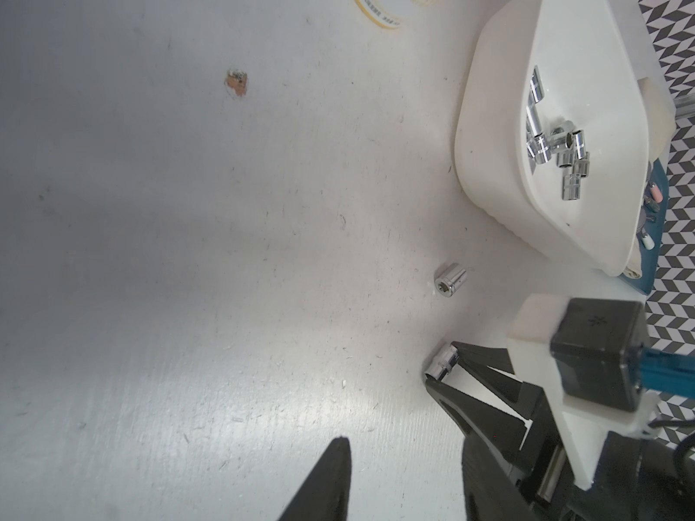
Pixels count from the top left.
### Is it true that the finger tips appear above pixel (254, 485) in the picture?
Yes.

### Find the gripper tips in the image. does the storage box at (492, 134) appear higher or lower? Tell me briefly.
The storage box at (492, 134) is higher in the image.

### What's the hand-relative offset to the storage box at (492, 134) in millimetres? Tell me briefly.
69 millimeters right, 78 millimeters up and 144 millimeters forward from the fingertips.

